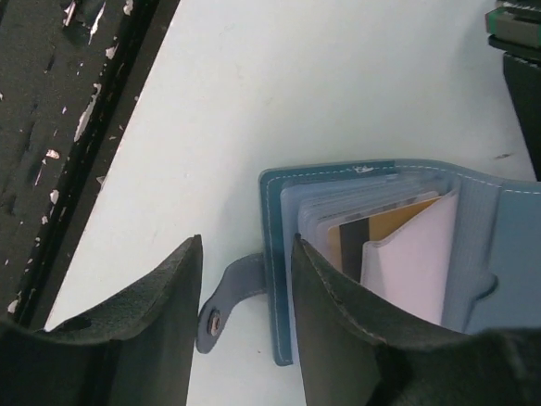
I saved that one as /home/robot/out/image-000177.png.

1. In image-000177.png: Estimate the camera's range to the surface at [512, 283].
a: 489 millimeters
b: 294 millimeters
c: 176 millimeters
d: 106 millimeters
c
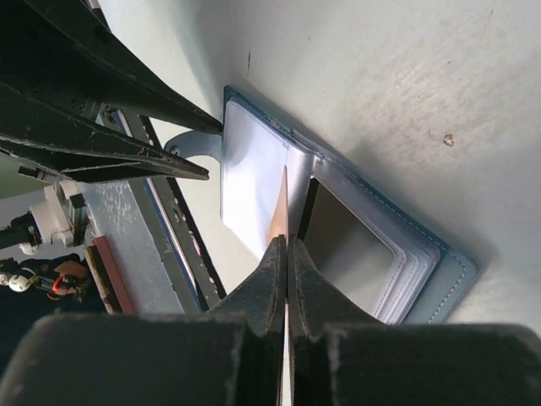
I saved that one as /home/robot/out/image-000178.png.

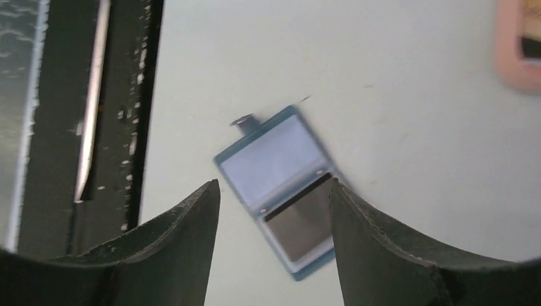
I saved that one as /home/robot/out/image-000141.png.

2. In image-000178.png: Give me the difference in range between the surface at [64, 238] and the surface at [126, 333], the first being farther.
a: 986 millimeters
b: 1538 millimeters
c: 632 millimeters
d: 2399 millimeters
a
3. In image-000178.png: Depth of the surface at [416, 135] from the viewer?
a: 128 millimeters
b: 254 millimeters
a
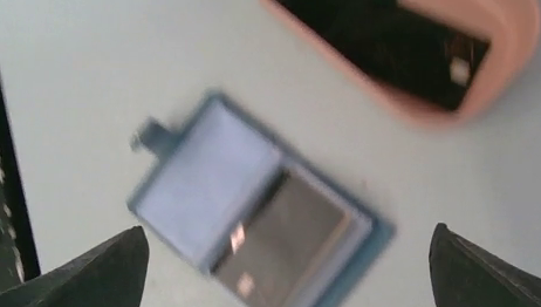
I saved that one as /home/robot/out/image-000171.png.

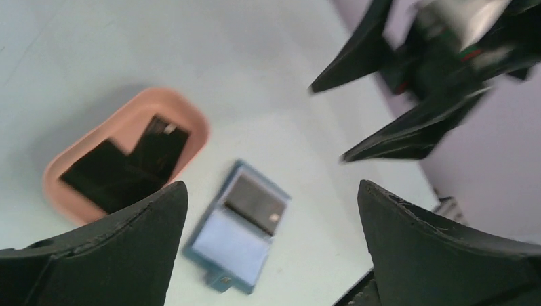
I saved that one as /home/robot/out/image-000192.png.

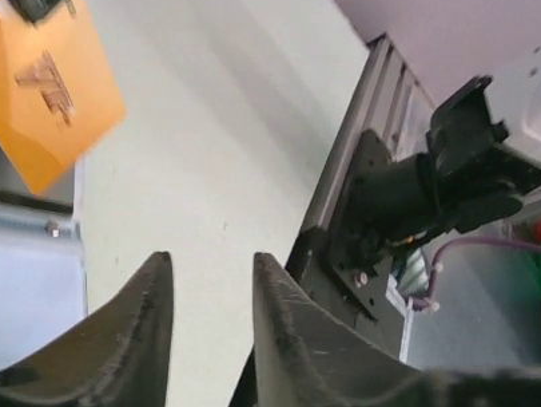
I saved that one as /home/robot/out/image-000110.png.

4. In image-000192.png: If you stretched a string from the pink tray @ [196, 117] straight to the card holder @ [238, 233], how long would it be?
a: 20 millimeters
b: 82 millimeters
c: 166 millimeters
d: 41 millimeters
c
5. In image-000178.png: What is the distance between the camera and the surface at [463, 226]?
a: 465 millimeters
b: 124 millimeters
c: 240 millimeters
b
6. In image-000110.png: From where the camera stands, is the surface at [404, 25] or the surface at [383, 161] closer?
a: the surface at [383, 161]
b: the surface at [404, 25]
a
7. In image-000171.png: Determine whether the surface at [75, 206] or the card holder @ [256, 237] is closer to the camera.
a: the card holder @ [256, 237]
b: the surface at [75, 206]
a
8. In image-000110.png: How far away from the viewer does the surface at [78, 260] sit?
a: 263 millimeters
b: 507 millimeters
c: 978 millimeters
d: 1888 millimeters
a
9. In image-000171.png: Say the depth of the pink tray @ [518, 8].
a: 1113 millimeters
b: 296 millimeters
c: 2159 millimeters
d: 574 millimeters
b
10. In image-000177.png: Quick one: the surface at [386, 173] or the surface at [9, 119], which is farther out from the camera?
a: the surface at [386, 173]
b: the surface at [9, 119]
a
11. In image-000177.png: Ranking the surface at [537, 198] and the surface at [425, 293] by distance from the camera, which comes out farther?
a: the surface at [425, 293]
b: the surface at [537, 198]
a
